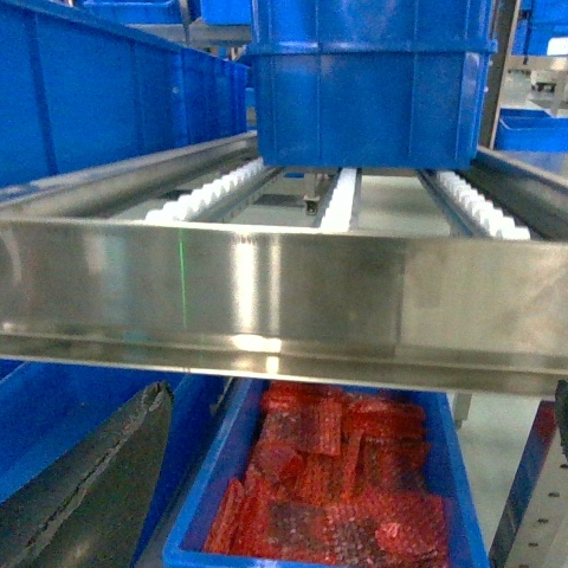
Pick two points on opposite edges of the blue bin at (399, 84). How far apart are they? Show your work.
Actual size: about 32.3 cm
Opposite edges: (256, 84), (484, 84)
Apparent size = 484 - 256 = 228 px
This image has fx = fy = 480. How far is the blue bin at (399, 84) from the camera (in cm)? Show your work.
Depth = focal length * actual size / apparent size = 480 * 32.3 / 228 = 68.0 cm
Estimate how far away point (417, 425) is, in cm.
86.7
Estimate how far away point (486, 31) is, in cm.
62.1
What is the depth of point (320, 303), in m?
0.286
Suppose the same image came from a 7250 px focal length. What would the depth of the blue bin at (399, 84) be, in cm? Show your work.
Depth = focal length * actual size / apparent size = 7250 * 32.3 / 228 = 1027.1 cm
